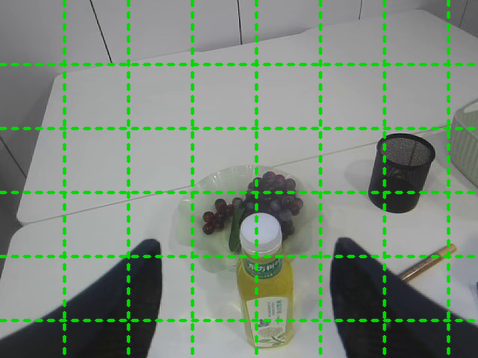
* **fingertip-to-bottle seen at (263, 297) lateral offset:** right by 2 cm
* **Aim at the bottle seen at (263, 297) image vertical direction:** down
